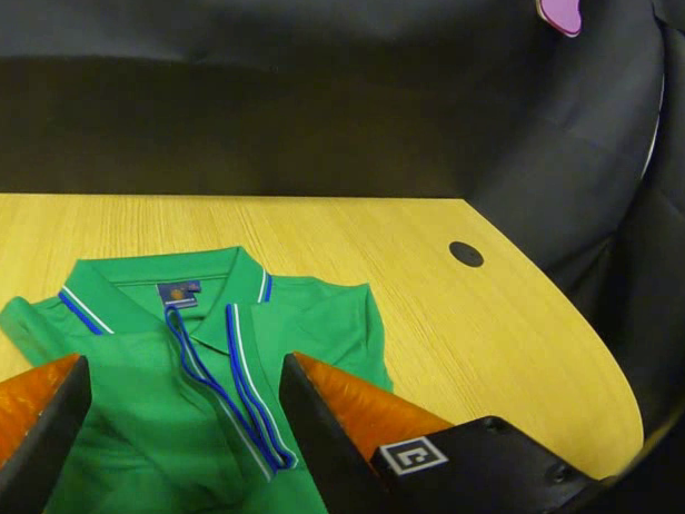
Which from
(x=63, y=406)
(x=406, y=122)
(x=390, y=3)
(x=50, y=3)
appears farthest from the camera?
(x=406, y=122)

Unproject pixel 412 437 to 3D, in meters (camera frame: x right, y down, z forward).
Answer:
(0.026, 0.060, 0.094)

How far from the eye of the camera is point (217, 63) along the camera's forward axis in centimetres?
23.5

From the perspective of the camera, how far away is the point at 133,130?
0.244 metres

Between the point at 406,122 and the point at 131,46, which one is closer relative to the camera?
the point at 131,46

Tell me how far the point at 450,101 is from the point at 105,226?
0.417 metres

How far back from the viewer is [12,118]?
172 mm

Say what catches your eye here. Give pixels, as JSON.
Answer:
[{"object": "green shirt", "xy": [207, 440]}]

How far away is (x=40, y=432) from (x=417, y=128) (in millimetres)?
440

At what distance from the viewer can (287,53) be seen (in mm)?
258

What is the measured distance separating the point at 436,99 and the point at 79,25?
0.374 m

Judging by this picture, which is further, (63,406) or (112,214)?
(112,214)

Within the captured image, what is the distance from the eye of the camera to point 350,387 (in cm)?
12.5

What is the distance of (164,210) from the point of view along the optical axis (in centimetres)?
31.1

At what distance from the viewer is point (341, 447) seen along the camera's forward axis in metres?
0.090

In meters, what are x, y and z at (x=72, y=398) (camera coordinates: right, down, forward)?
(-0.087, 0.062, 0.090)

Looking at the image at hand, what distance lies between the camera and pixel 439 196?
20.66 inches
